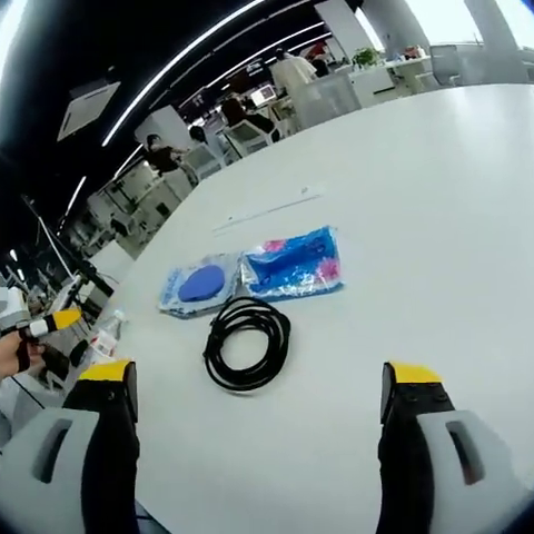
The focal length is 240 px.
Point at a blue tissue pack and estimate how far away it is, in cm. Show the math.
Position in the image: (294, 267)
Edge pixels: (241, 275), (339, 257)
Span in the image = √((339 - 241)² + (275 - 257)²) = 100 px
True span ≈ 13.4 cm
Depth = focal length · true span / span in the image = 240 · 13.4 / 100 = 32.2 cm
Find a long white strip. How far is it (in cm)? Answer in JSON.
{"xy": [150, 83], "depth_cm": 316.6}
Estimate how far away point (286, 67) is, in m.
1.91
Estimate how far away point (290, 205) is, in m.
0.46
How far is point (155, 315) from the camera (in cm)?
44.9
